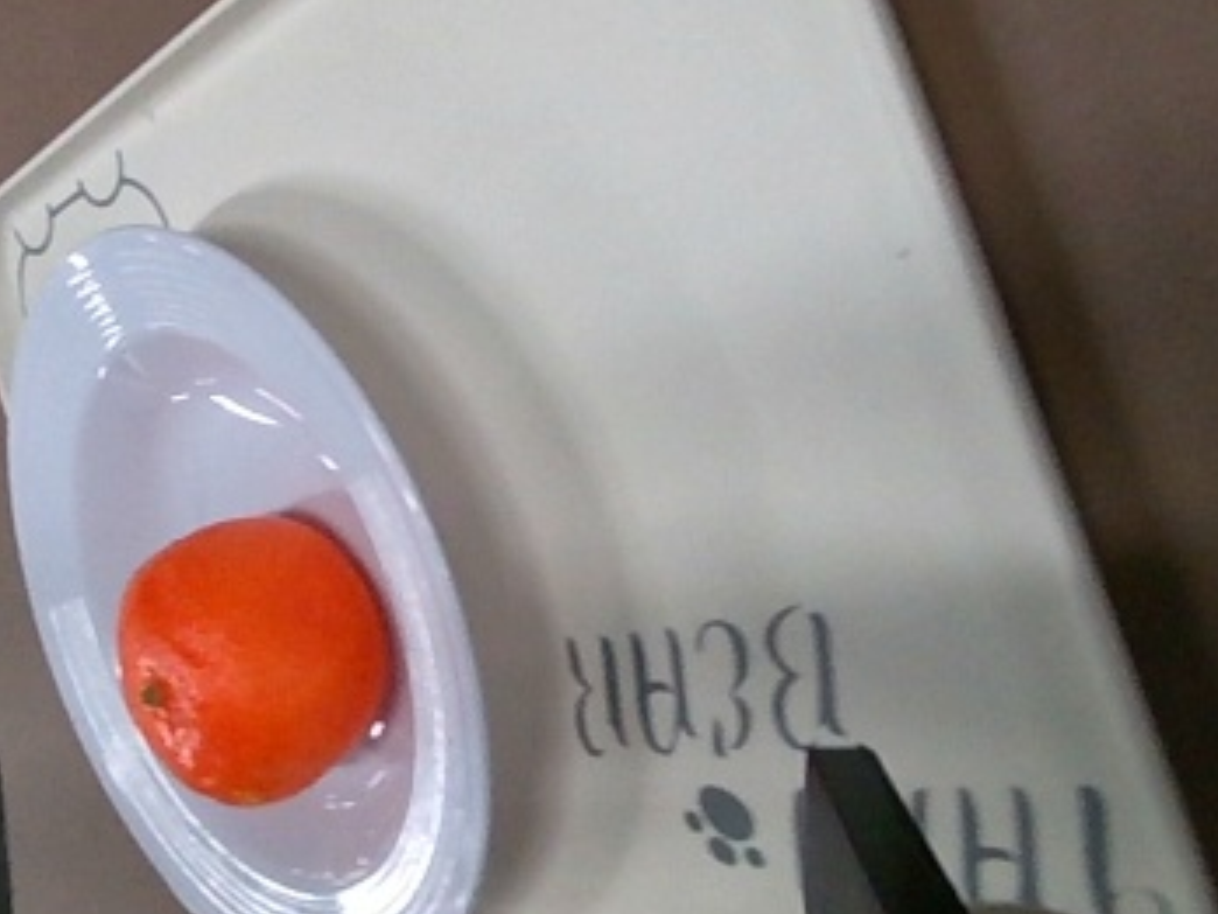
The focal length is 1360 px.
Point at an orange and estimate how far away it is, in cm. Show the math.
Location: (253, 625)
Edges: (193, 532), (317, 780)
Size in pixels = sqrt((317 - 193)^2 + (780 - 532)^2) = 277 px
Physical size: about 7.3 cm
Distance from the camera = focal length * physical size / size in pixels = 1360 * 7.3 / 277 = 35.8 cm
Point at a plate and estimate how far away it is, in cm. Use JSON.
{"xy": [183, 404], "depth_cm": 41.5}
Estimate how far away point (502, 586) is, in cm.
34.2
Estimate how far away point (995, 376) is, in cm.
23.5
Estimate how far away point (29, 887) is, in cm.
63.0
